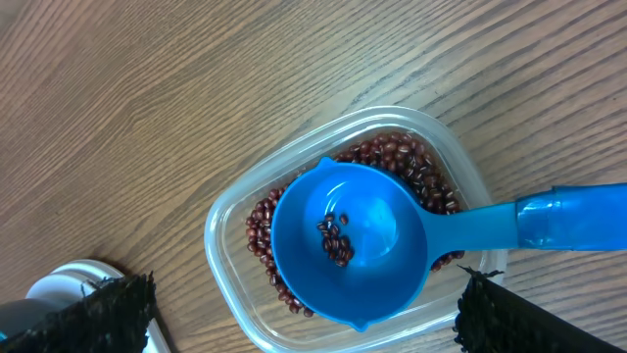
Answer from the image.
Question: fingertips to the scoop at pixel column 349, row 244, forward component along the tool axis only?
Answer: 10.3 centimeters

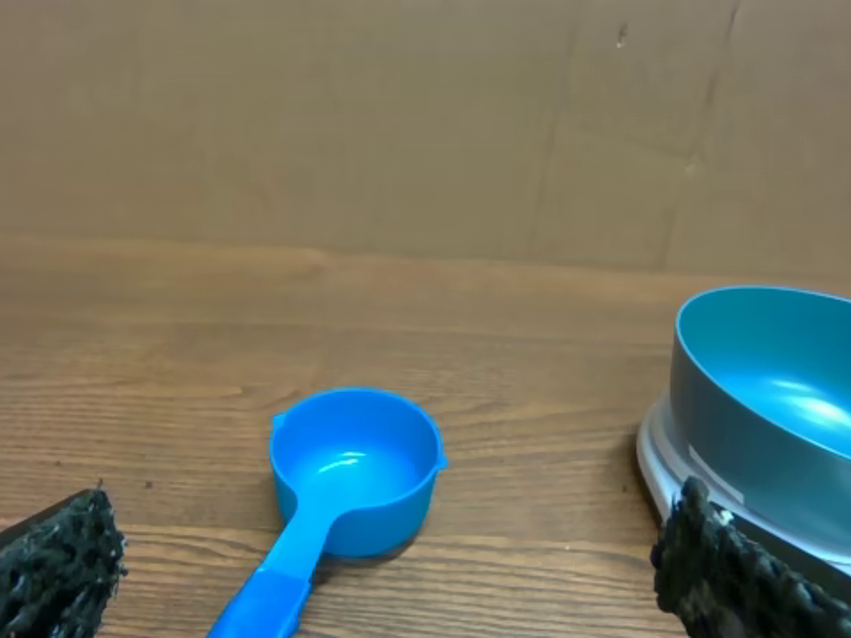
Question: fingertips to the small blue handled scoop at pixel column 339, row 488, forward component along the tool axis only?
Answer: 17.6 centimeters

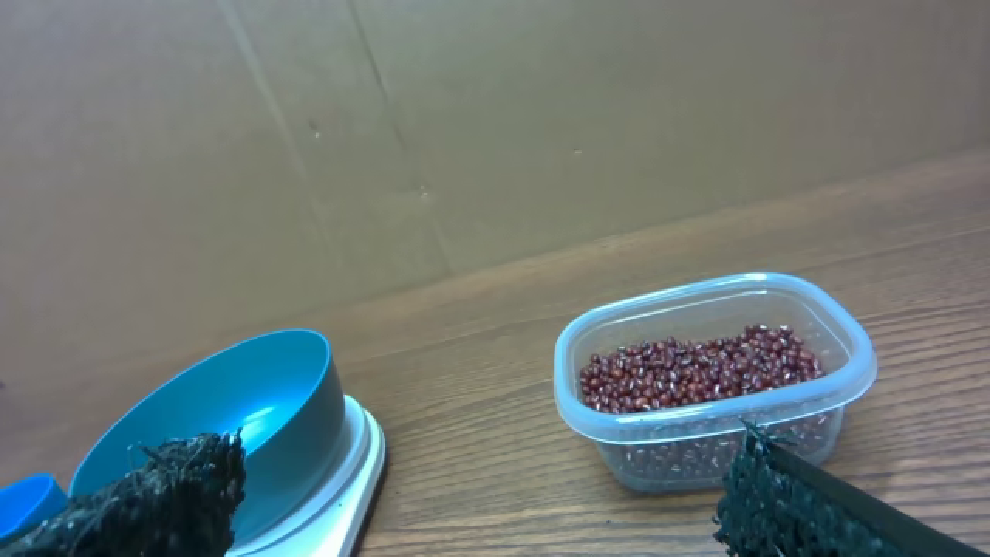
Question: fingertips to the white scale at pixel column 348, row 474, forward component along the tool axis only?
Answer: 17.8 centimeters

